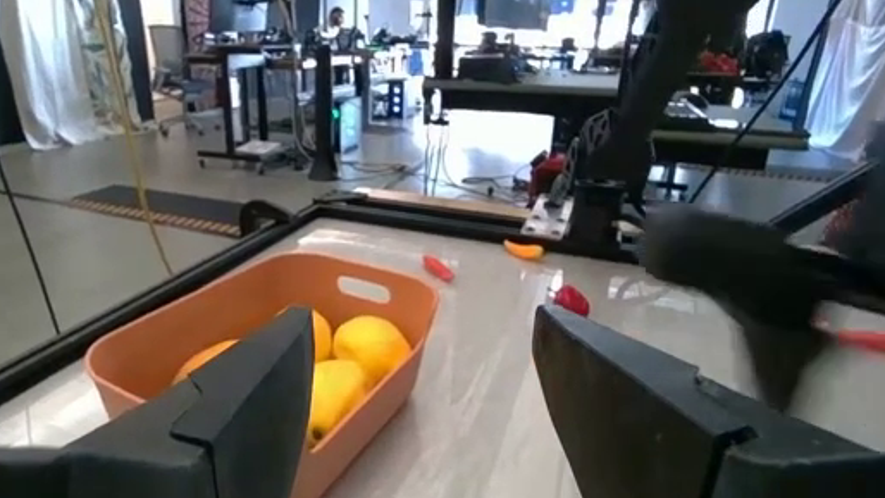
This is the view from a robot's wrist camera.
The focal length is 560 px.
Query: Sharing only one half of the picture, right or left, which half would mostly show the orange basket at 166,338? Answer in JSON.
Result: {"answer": "left"}
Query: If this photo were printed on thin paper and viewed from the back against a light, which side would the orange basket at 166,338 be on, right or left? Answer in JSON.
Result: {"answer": "right"}
